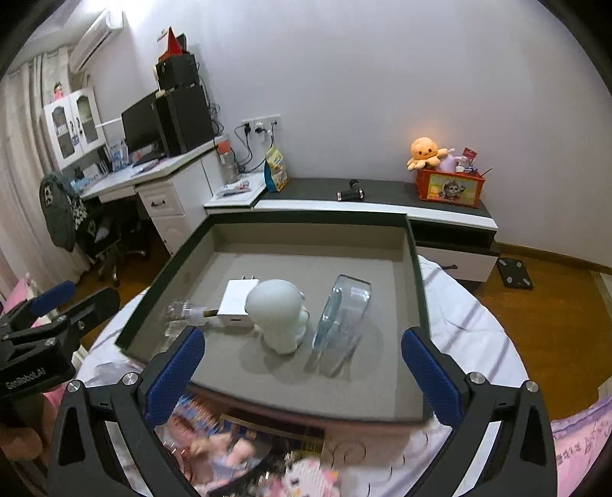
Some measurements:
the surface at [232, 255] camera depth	33.7 cm
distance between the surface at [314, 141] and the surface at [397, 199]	54.6 cm
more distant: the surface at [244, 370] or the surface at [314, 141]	the surface at [314, 141]
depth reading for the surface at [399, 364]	18.7 cm
